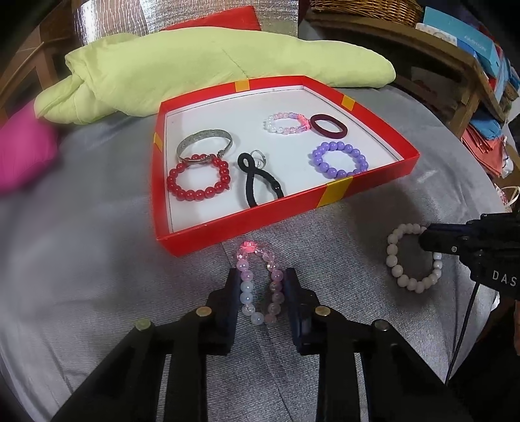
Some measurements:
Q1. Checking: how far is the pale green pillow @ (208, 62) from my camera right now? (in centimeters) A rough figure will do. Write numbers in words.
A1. Twenty-six centimetres.

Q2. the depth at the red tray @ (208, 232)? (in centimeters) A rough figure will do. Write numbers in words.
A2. Thirteen centimetres.

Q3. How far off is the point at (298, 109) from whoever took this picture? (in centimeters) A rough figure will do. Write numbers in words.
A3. Twenty-six centimetres.

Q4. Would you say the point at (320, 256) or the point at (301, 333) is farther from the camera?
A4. The point at (320, 256).

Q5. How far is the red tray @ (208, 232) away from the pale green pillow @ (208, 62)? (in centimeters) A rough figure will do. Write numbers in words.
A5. Thirty-two centimetres.

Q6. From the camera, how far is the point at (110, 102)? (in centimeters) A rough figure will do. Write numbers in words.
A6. Twenty-three centimetres.

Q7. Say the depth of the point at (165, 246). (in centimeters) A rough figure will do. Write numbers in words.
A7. Thirteen centimetres.

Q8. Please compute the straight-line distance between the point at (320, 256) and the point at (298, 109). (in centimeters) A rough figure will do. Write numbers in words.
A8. Twenty-three centimetres.

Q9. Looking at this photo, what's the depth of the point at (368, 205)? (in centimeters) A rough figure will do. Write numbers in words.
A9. Sixteen centimetres.

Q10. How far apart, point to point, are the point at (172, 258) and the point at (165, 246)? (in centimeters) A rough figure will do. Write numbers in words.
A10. Two centimetres.

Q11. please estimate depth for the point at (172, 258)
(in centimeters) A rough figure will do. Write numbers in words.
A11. Fourteen centimetres.

